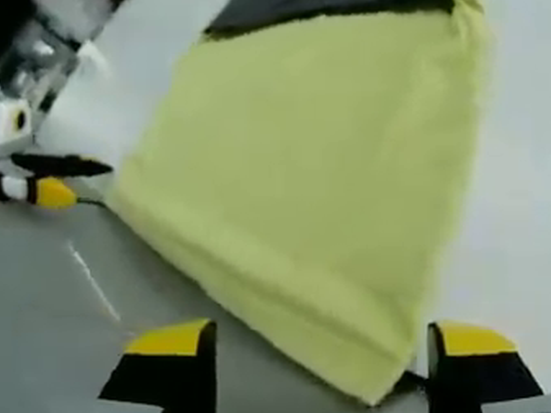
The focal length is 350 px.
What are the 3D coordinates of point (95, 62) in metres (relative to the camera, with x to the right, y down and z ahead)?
(-0.596, -0.442, 0.948)

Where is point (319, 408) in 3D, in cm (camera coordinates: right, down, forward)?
(1.8, 9.7, 14.5)

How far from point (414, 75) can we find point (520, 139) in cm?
7.2

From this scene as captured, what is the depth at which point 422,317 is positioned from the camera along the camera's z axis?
0.131 m

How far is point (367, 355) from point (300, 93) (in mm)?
176

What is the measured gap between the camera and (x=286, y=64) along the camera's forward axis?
0.258m

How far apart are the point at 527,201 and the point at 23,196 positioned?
0.423m

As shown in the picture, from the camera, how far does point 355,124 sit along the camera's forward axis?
0.632 ft

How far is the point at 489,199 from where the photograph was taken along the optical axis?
13.0cm

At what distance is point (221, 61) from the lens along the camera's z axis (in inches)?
13.03

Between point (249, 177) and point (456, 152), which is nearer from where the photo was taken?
point (456, 152)

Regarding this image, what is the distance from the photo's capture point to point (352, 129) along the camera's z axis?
0.633 ft

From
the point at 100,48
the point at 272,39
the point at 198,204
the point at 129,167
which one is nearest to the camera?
the point at 198,204

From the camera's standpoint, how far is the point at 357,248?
16.3cm

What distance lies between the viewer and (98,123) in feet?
1.886

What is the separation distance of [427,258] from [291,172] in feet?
0.334

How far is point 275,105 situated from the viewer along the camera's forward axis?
24.8cm

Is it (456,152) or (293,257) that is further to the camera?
(293,257)

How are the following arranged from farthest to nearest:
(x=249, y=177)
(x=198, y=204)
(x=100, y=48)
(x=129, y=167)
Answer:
(x=100, y=48), (x=129, y=167), (x=198, y=204), (x=249, y=177)

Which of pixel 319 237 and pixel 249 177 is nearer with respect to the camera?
pixel 319 237

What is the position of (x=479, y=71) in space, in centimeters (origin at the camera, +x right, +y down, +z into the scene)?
(10.8, -7.1, 15.2)

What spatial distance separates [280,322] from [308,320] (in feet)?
0.059

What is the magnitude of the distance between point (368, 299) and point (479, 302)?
0.050 metres
